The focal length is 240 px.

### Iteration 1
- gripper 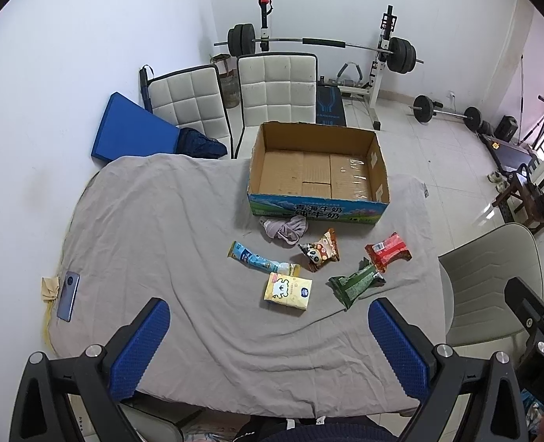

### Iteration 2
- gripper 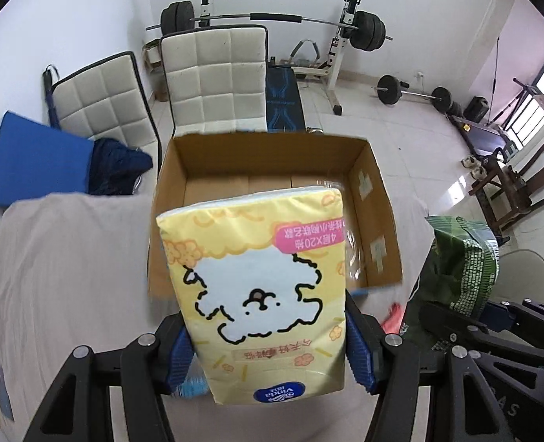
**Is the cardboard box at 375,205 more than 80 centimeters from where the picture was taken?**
No.

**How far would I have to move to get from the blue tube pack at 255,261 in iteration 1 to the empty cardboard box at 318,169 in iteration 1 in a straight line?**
32.2 centimeters.

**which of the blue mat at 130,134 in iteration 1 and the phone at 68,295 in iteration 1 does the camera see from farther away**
The blue mat.

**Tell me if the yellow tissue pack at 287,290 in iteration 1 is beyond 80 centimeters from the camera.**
No.

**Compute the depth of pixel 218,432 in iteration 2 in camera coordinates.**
24.3 centimeters.

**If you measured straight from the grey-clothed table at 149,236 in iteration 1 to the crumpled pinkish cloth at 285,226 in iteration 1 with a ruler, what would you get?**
35.3 centimeters.

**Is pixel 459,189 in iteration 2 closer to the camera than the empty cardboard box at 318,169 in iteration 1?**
No.

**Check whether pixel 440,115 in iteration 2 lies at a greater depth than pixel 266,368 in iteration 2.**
Yes.

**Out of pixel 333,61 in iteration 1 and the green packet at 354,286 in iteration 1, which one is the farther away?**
Pixel 333,61 in iteration 1.

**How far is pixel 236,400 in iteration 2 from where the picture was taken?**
8.5 centimeters.

